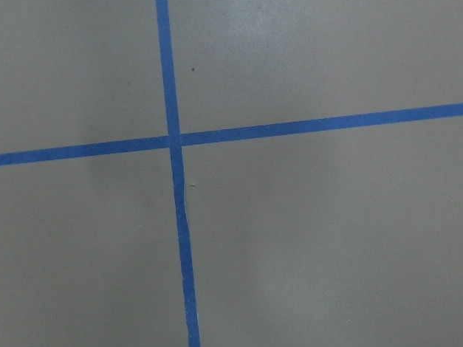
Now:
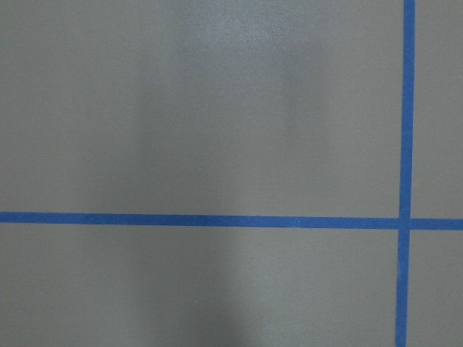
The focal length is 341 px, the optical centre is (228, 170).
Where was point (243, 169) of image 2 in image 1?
out of view
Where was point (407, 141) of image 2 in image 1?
out of view
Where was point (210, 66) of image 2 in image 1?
out of view
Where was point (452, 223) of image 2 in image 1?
out of view
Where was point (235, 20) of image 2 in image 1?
out of view
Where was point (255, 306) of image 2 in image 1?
out of view
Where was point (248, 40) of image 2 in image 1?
out of view
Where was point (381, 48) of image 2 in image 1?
out of view
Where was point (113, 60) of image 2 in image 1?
out of view
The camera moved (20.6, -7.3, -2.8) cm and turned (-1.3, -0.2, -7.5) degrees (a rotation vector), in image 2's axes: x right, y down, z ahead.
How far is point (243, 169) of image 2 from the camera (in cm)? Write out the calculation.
In image 1: out of view, so can't triangulate
Depth ≈ 31.0 cm
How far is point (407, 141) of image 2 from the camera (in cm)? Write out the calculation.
In image 1: out of view, so can't triangulate
Depth ≈ 30.3 cm
